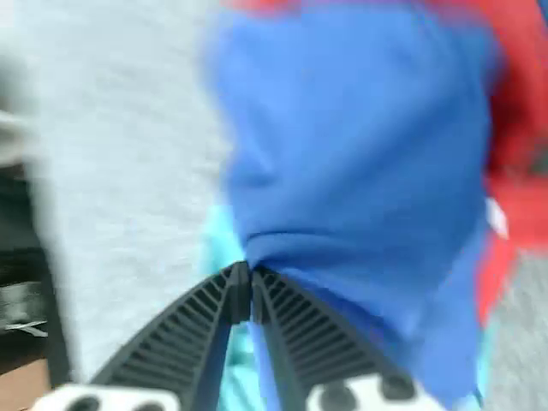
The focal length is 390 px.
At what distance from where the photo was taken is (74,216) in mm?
296

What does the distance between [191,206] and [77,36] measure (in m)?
0.144

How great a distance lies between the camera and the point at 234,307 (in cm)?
12.0

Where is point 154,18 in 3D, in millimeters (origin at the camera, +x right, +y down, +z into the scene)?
(-73, -119, 255)

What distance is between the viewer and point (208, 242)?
0.261 metres

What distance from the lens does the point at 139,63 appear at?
264 millimetres

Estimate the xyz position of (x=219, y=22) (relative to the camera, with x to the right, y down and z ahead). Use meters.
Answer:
(-0.029, -0.109, 0.239)

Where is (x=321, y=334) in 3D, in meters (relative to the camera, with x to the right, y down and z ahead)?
(0.013, 0.032, 0.093)

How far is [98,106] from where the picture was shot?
0.279m

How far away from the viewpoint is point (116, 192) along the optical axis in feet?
0.932

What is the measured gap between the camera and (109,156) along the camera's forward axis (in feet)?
0.926

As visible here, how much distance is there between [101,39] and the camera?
0.269 metres

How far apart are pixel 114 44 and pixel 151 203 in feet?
0.365

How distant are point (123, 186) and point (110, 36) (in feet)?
0.337

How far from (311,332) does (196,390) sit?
0.030 metres

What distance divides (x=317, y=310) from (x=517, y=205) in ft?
0.403

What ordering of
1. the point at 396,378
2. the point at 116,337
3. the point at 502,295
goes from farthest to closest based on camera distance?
the point at 116,337 → the point at 502,295 → the point at 396,378

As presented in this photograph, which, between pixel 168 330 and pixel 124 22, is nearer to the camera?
pixel 168 330

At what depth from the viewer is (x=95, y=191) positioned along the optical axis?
289 mm

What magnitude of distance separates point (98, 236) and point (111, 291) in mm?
42

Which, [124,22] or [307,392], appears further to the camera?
[124,22]

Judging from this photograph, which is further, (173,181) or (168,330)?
(173,181)

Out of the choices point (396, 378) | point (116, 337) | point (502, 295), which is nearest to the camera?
point (396, 378)
